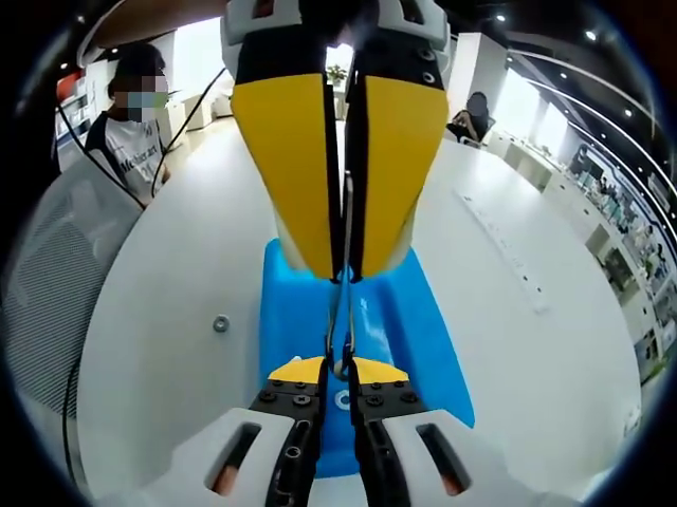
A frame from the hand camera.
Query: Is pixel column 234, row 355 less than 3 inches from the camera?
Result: Nope.
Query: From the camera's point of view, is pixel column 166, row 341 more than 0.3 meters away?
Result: Nope.
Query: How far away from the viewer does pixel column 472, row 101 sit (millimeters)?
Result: 1559 millimeters.
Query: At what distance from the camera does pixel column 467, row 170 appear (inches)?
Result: 20.2 inches.
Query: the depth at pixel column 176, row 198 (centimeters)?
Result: 29.1 centimeters.
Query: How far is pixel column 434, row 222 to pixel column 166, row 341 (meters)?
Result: 0.363 meters.
